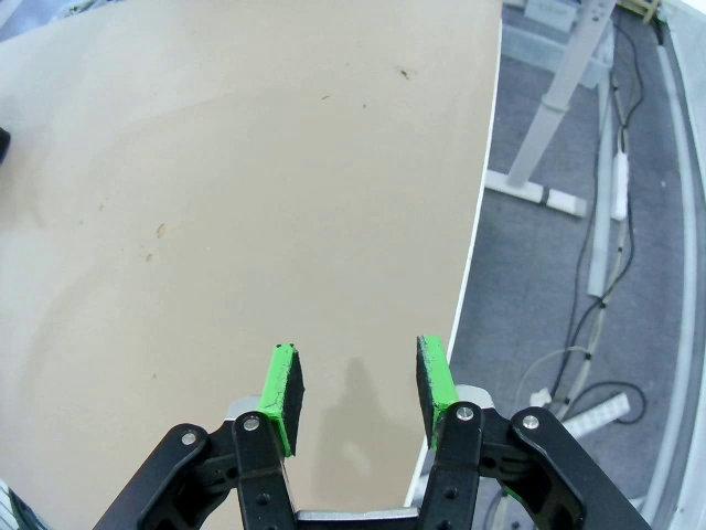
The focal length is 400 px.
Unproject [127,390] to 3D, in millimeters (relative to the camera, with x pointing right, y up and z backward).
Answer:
(-165, -86, -252)

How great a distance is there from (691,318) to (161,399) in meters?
1.453

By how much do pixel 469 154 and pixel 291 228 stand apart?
135mm

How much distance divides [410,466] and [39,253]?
1.205 feet

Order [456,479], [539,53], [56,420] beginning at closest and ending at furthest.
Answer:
1. [456,479]
2. [56,420]
3. [539,53]

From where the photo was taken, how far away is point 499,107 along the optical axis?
1.276 metres

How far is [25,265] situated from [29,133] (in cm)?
18.9

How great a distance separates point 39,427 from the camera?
0.252m

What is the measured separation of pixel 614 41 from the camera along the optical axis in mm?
1324

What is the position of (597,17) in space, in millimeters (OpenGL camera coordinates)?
(416, 436, -490)

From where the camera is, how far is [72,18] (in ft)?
1.367

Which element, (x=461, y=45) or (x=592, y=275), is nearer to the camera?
(x=461, y=45)

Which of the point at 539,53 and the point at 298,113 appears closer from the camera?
the point at 298,113

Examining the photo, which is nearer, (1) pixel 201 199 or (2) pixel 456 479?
(2) pixel 456 479

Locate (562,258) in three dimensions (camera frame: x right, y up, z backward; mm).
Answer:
(631, 42, -1102)

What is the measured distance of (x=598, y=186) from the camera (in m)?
1.151

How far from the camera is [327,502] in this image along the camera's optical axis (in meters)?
0.218

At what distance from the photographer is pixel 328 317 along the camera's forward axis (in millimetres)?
249

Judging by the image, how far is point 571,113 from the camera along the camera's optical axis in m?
1.241

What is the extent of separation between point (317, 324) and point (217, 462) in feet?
0.515

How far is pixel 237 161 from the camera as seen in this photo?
0.288 metres

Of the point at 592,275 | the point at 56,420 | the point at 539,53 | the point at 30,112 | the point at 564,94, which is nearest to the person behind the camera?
the point at 56,420

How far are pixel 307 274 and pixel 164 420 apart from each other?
0.143 m
